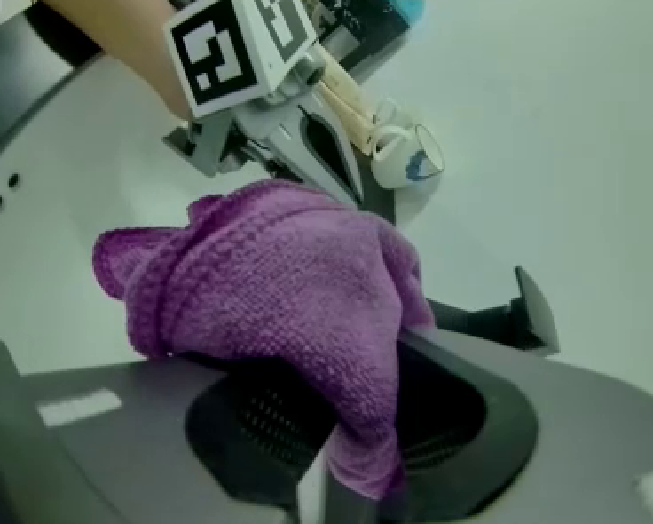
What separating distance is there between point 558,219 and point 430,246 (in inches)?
6.25

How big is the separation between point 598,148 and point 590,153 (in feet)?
0.041

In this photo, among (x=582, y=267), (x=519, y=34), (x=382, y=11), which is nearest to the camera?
(x=582, y=267)

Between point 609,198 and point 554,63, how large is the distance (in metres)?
0.245

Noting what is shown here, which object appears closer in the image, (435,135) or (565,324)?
(565,324)

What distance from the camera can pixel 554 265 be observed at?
20.9 cm

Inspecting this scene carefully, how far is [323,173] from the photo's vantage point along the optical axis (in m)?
0.195

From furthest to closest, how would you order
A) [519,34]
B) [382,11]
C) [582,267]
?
[382,11] > [519,34] > [582,267]

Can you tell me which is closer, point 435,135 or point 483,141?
point 483,141

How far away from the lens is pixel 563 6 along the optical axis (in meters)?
0.215

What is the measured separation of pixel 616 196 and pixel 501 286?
15.2cm

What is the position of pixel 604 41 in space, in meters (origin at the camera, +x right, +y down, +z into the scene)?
(0.389, -0.283, 0.165)

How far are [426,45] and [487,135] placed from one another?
1.362ft

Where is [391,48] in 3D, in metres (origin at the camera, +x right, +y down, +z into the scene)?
(0.184, -0.647, 0.632)

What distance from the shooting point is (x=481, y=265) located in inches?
10.69

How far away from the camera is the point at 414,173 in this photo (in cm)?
33.9

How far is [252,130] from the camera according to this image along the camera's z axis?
147 millimetres

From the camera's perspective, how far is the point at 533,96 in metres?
0.255

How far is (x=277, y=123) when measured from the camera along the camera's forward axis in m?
0.158

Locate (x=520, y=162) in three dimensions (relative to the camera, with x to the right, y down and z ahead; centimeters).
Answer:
(23.8, -11.1, 25.8)

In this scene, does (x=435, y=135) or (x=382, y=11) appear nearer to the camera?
(x=435, y=135)

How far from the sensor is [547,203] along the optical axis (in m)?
0.225
